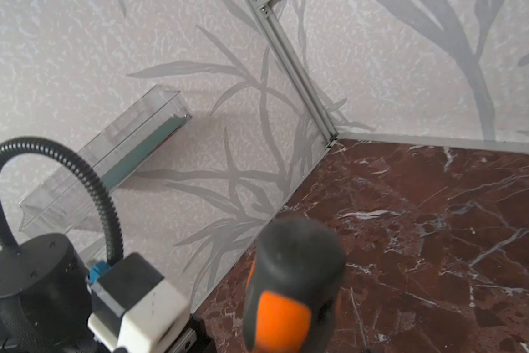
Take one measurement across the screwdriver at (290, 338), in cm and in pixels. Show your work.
True size: about 2.6 cm
Opposite edges: (242, 331), (326, 344)
Apparent size = sqrt((326 - 242)^2 + (344 - 331)^2) = 85 px
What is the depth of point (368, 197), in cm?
63.1
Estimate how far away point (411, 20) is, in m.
0.522
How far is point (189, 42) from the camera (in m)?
0.692
